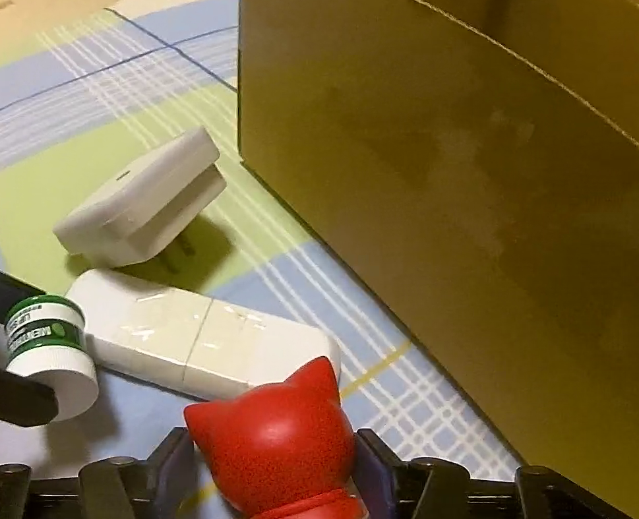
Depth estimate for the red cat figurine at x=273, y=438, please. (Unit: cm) approx. 12.7 centimeters
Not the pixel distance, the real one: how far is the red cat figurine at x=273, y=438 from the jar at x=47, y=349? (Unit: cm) approx. 7.2 centimeters
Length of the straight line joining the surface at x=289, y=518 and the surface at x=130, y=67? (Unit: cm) approx. 31.4 centimeters
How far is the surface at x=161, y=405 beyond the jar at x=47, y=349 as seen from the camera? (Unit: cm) approx. 3.8 centimeters
